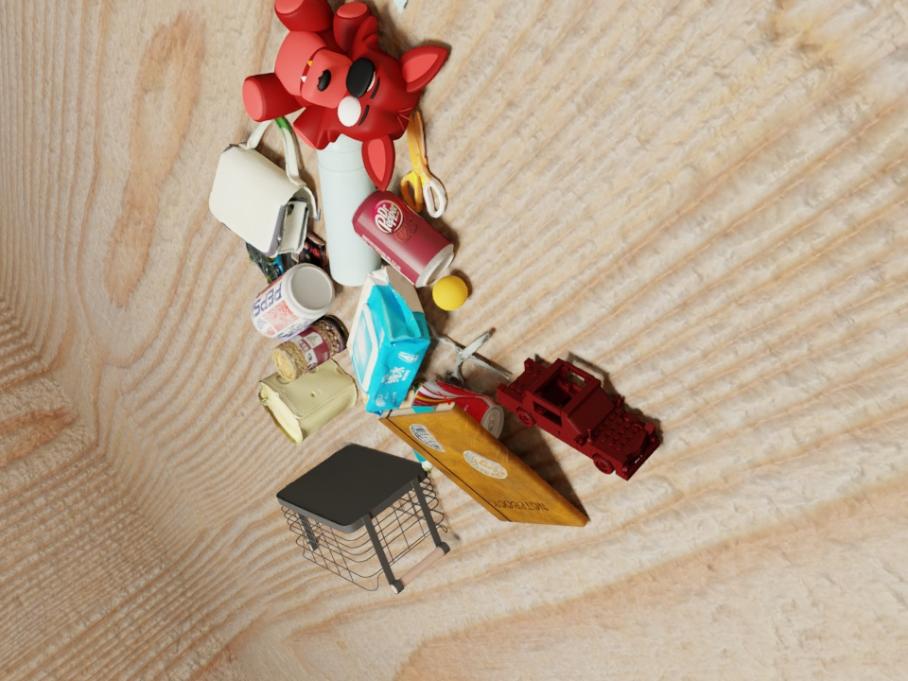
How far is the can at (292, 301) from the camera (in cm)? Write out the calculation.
Edges: (256, 330), (329, 276)
Real size ≈ 12.8 cm
Size in pixels = √((329 − 256)² + (330 − 276)²) = 91 px
Focal length ≈ 870 px
Depth = focal length × real size / size in pixels = 870 × 12.8 / 91 = 122.4 cm
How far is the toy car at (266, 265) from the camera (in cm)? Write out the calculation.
Edges: (245, 242), (274, 280)
Real size ≈ 7.2 cm
Size in pixels = √((274 − 245)² + (280 − 242)²) = 48 px
Depth = focal length × real size / size in pixels = 870 × 7.2 / 48 = 130.5 cm
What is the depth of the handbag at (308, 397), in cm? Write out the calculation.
Edges: (272, 418), (343, 369)
Real size ≈ 13.2 cm
Size in pixels = √((343 − 272)² + (418 − 369)²) = 86 px
Depth = focal length × real size / size in pixels = 870 × 13.2 / 86 = 133.5 cm
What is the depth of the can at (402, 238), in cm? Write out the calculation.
Edges: (361, 202), (447, 275)
Real size ≈ 12.7 cm
Size in pixels = √((447 − 361)² + (275 − 202)²) = 113 px
Depth = focal length × real size / size in pixels = 870 × 12.7 / 113 = 97.8 cm
